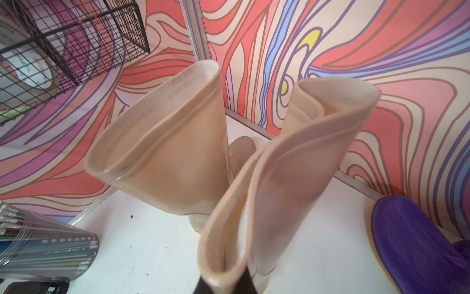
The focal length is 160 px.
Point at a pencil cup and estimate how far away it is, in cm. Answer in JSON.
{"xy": [48, 249], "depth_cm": 27.6}
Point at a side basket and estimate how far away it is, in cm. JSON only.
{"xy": [76, 38], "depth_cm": 31.4}
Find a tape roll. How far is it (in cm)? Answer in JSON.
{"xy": [33, 66], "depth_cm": 21.5}
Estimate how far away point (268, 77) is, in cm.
40.1
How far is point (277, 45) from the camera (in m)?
0.34
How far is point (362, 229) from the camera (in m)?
0.30
